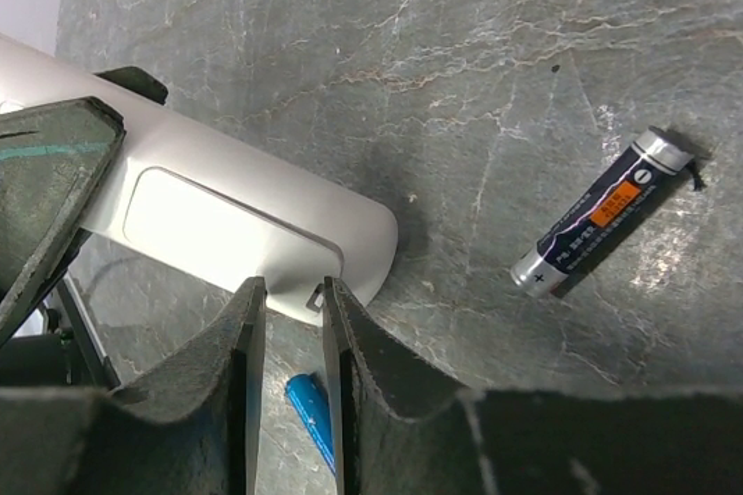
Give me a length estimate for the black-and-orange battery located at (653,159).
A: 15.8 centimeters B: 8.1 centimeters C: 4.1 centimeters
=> C
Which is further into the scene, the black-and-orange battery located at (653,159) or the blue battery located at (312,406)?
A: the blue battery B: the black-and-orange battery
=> A
